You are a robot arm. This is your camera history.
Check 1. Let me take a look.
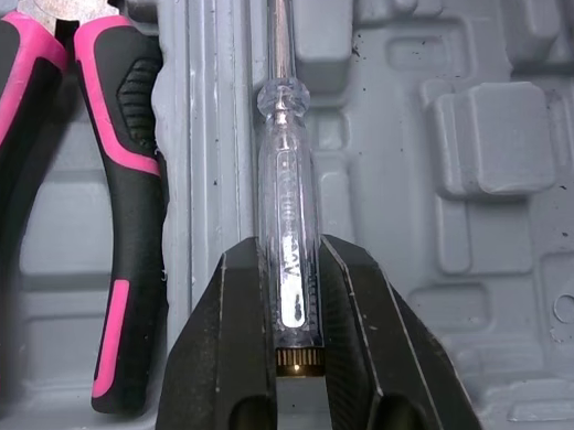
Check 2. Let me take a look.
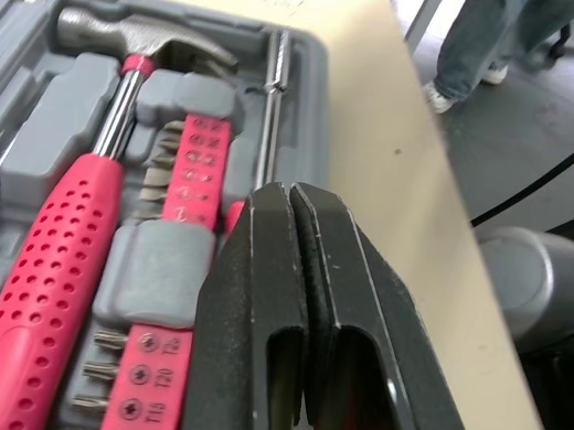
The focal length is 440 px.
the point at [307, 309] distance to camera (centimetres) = 6.1
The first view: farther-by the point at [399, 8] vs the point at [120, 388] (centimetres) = 3.0
